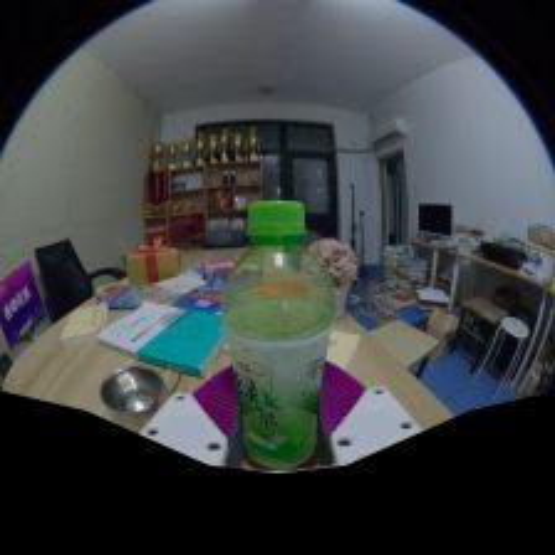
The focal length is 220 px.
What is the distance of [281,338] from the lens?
87 mm

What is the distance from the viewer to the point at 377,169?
3.340 m

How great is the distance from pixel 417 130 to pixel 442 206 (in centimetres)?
118.0

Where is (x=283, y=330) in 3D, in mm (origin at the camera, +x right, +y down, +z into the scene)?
(2, 22, 87)

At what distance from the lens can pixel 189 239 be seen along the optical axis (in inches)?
118.27

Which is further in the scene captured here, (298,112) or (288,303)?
(298,112)

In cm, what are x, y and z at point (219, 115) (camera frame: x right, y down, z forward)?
(-98.1, -265.2, 271.4)

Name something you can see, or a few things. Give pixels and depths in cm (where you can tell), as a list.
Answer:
- small metal bowl [132, 390]
- clear plastic bottle [278, 335]
- round wooden table [75, 365]
- green cap [276, 221]: 9.5 cm

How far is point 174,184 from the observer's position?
2.833m

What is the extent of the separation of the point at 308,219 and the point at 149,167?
9.058ft

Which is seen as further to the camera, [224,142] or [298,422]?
[224,142]

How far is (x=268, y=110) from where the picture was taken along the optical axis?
2.815 m

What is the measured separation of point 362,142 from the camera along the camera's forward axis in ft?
10.429

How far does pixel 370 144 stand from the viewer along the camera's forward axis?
3166 millimetres

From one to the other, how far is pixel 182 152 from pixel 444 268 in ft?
13.021

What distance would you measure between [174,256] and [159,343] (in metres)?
0.526

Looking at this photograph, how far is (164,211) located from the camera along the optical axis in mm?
2832

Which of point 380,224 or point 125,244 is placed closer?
point 125,244
